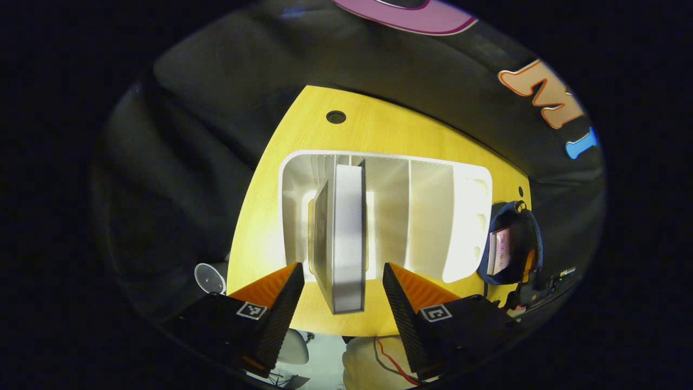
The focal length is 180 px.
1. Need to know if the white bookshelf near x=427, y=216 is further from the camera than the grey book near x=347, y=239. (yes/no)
yes
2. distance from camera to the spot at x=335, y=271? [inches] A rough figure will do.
5 in
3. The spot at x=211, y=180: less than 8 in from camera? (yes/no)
no
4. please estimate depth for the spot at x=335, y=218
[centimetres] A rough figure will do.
14 cm
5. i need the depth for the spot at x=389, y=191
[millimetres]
303 mm
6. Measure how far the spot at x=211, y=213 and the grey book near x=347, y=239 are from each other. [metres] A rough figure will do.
0.73 m
